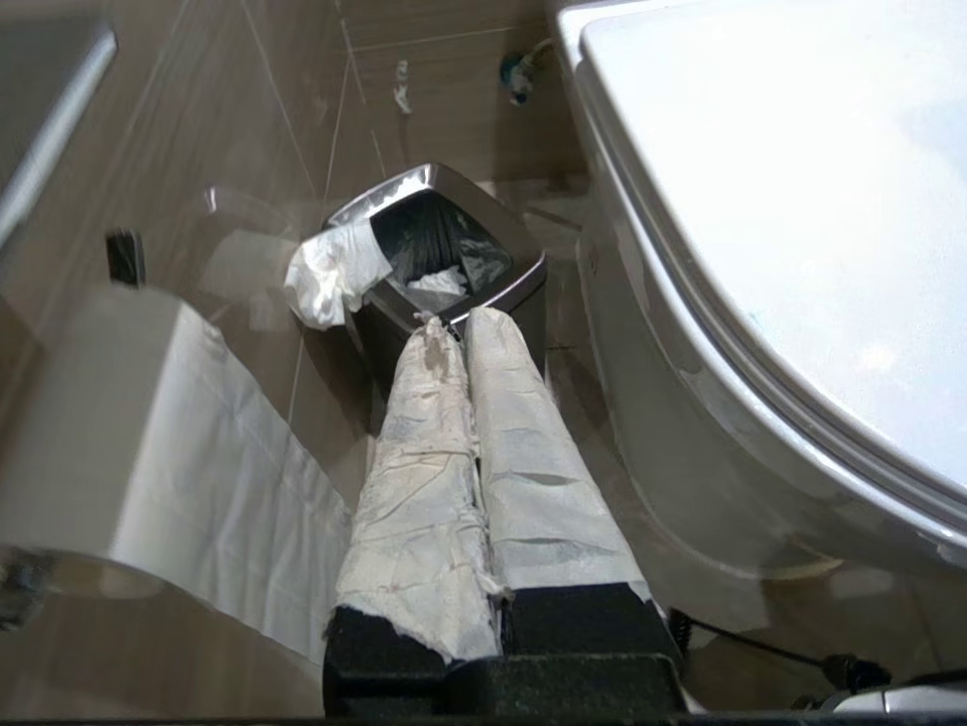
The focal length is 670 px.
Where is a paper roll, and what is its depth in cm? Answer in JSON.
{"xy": [162, 485], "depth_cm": 23.8}
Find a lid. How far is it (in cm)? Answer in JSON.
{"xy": [821, 124], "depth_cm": 47.6}
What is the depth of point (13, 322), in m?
0.306
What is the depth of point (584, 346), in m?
0.961
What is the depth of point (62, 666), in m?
0.320
